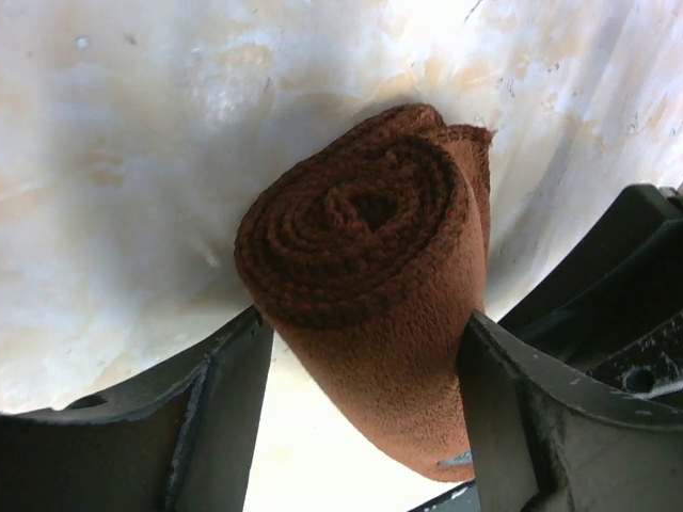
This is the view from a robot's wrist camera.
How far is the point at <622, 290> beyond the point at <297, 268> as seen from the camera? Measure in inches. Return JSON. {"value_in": 2.2}
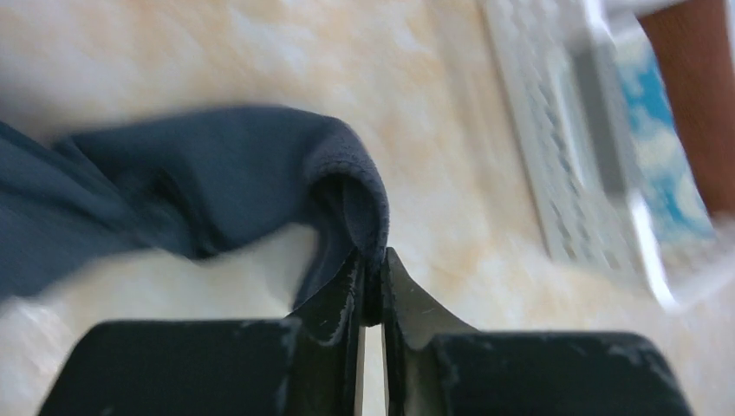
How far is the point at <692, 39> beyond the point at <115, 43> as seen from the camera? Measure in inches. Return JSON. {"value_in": 1.7}
